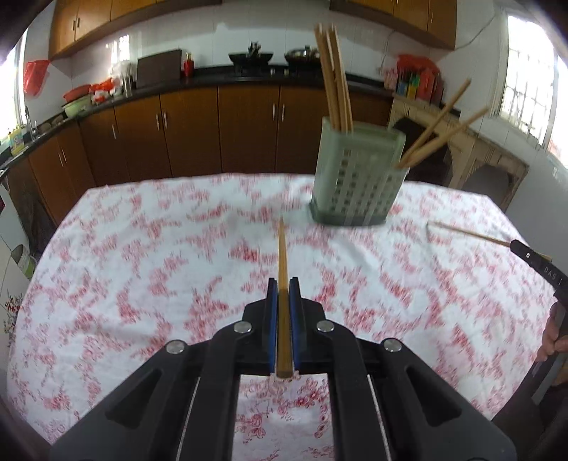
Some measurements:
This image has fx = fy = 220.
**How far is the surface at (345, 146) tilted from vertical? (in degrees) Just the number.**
5

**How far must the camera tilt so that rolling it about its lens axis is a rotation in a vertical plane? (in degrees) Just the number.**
43

